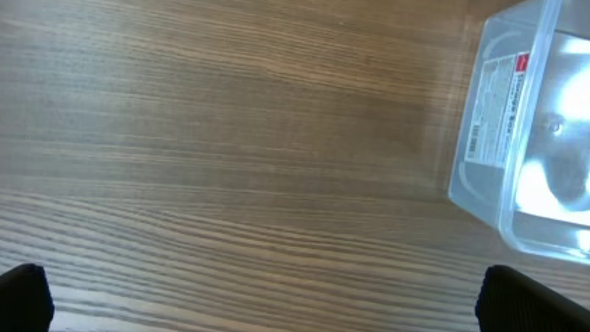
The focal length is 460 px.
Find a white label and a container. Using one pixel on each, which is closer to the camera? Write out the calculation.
White label: at (501, 81), depth ≈ 33.3 cm
Container: at (582, 174), depth ≈ 39.8 cm
Compare the depths: 33.3 < 39.8
Closer: white label
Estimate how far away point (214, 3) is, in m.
0.361
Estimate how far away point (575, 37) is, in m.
0.389
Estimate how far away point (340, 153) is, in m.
0.377
